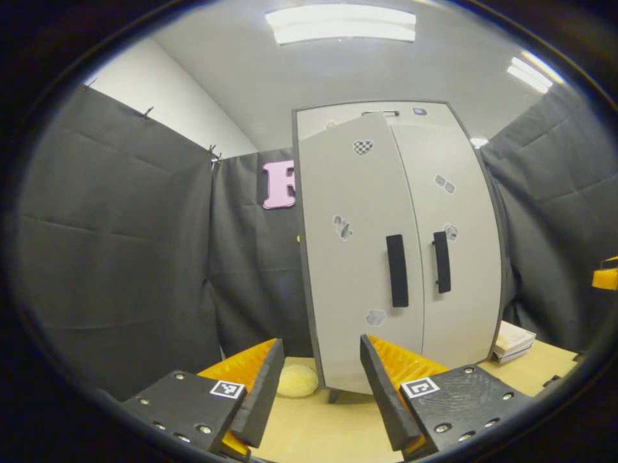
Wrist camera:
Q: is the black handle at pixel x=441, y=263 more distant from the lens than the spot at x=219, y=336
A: no
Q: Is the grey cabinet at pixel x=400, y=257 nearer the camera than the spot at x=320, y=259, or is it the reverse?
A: grey cabinet at pixel x=400, y=257
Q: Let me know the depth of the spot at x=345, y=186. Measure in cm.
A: 45.3
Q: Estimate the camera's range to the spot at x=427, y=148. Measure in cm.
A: 42.5
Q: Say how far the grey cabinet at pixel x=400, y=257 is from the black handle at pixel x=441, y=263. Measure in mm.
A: 99
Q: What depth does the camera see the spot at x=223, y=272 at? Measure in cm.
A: 100.8
